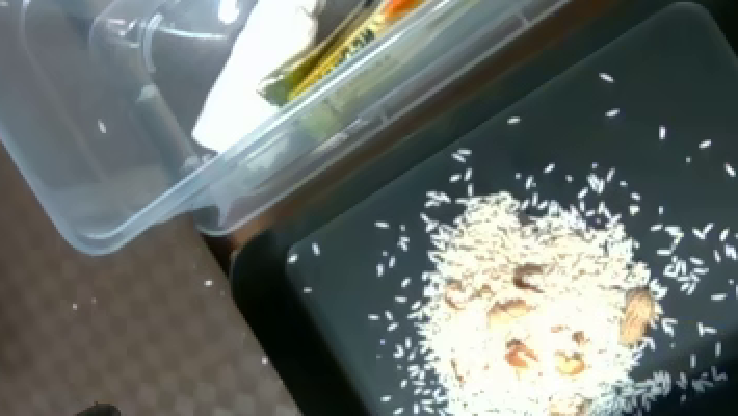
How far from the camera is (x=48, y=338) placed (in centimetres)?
43.5

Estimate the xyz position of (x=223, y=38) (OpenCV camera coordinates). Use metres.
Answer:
(-0.075, -0.089, 0.368)

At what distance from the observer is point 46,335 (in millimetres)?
435

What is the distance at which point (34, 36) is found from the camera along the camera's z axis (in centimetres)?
32.9

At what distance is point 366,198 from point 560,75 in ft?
0.377

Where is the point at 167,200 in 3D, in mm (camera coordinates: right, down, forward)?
(-77, -3, 274)

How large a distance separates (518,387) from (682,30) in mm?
189

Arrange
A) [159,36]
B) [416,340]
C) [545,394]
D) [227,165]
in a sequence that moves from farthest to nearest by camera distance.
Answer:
[159,36]
[416,340]
[545,394]
[227,165]

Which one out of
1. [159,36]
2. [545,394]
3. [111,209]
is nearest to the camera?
[111,209]

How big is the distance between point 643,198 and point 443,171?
3.83 inches

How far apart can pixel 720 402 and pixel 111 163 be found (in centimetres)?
30.6

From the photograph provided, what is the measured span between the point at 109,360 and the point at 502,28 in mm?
299

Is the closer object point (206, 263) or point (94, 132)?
point (94, 132)

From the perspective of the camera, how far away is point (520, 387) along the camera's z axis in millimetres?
333

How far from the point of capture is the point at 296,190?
0.366 meters

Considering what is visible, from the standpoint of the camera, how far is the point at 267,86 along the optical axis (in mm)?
333

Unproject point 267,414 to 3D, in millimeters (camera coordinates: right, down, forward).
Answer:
(-56, 117, 387)

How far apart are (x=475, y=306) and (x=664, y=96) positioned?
13.6cm

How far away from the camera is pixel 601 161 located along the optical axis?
1.011ft

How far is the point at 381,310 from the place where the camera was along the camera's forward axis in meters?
0.356

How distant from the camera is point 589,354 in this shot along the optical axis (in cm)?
31.8

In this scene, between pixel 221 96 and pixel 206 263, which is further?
pixel 206 263

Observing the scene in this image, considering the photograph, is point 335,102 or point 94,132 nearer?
point 335,102
